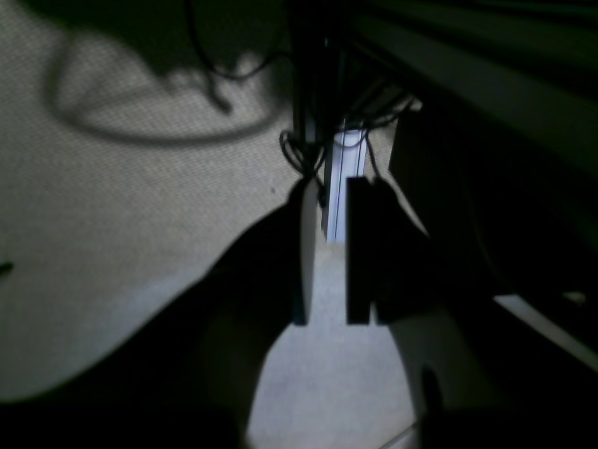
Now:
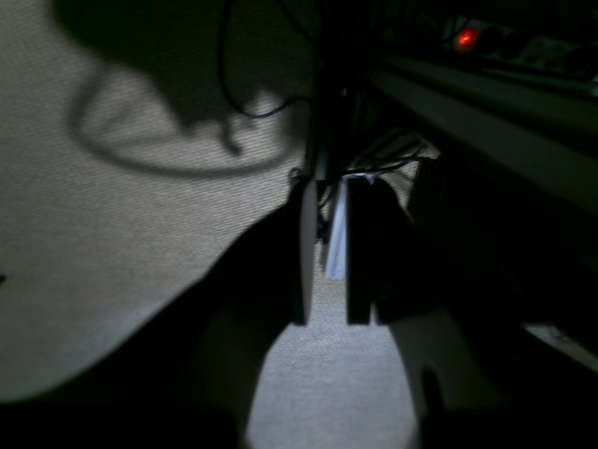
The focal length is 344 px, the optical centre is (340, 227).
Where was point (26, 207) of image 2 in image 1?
[18, 194]
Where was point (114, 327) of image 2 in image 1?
[127, 304]
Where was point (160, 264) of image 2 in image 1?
[161, 240]
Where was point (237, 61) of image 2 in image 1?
[209, 16]
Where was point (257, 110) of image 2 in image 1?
[237, 70]
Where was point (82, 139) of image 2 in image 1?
[61, 119]
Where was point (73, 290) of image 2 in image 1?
[81, 272]
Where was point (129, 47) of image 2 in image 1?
[92, 12]
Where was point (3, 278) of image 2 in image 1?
[10, 266]
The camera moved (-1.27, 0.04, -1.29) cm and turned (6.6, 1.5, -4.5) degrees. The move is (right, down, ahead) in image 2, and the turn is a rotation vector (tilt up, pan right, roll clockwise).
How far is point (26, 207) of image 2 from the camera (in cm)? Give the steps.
In image 1: (18, 194)
Lens distortion: small
With the camera's turn undone = (18, 194) rotated by (-6.6, -1.5, 4.5) degrees = (6, 207)
Parallax in x = 6 - 26 = -20 px
Pixels from centre = 6 - 340 = -334 px
Depth = (focal length * move right - pixels from centre * move ahead) / parallax = (344 * (-1.27) - (-334) * (-1.29)) / (-20) = (-436.88 - 430.86) / (-20) = -867.74 / (-20) = 43.4 cm
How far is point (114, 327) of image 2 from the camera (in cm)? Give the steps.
In image 1: (127, 304)
Lens distortion: small
With the camera's turn undone = (127, 304) rotated by (-6.6, -1.5, 4.5) degrees = (100, 330)
Parallax in x = 100 - 114 = -14 px
Pixels from centre = 100 - 340 = -240 px
Depth = (focal length * move right - pixels from centre * move ahead) / parallax = (344 * (-1.27) - (-240) * (-1.29)) / (-14) = (-436.88 - 309.6) / (-14) = -746.48 / (-14) = 53.3 cm
